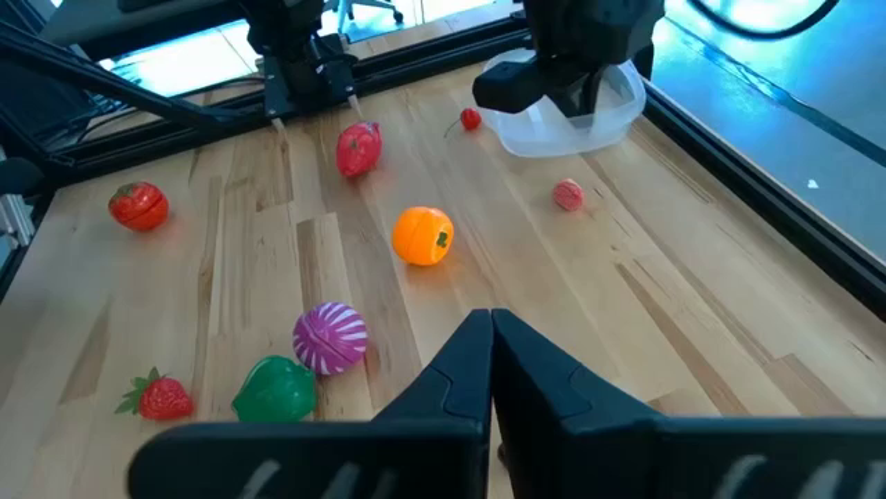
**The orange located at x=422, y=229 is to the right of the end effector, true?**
no

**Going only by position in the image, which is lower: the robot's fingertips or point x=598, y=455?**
point x=598, y=455

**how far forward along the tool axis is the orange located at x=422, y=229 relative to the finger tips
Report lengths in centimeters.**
27.5 centimeters

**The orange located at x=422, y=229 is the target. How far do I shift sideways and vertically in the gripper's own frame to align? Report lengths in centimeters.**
3.8 centimeters left, 6.1 centimeters down

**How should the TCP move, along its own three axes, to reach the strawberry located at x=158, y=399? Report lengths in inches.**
9.2 inches left, 6.5 inches down, 7.0 inches forward

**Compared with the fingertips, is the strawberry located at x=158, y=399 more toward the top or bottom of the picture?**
bottom

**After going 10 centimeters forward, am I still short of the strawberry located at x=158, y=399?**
yes

